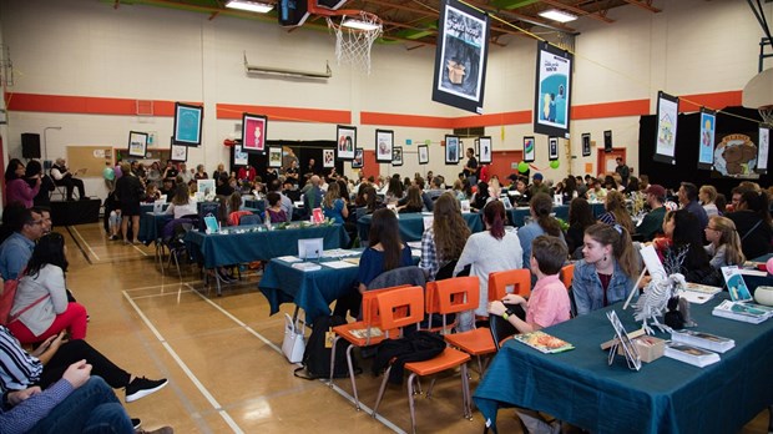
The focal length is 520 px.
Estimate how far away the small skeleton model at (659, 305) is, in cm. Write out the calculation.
Edge pixels: (671, 274), (670, 329)
Real size ≈ 26.1 cm
Size in the image = √((671 − 670)² + (329 − 274)²) = 55 px
Distance = focal length × real size ÷ size in the image = 520 × 26.1 ÷ 55 = 246.8 cm
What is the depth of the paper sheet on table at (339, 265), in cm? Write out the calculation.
Edge pixels: (321, 264), (357, 264)
Real size ≈ 30.6 cm
Size in the image = 357 − 321 = 36 px
Distance = focal length × real size ÷ size in the image = 520 × 30.6 ÷ 36 = 442.0 cm
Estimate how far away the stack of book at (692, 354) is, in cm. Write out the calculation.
Edge pixels: (665, 345), (720, 360)
Real size ≈ 23.1 cm
Size in the image = √((720 − 665)² + (360 − 345)²) = 57 px
Distance = focal length × real size ÷ size in the image = 520 × 23.1 ÷ 57 = 210.7 cm
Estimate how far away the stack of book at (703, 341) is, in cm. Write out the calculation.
Edge pixels: (671, 332), (733, 348)
Real size ≈ 27.6 cm
Size in the image = √((733 − 671)² + (348 − 332)²) = 64 px
Distance = focal length × real size ÷ size in the image = 520 × 27.6 ÷ 64 = 224.2 cm
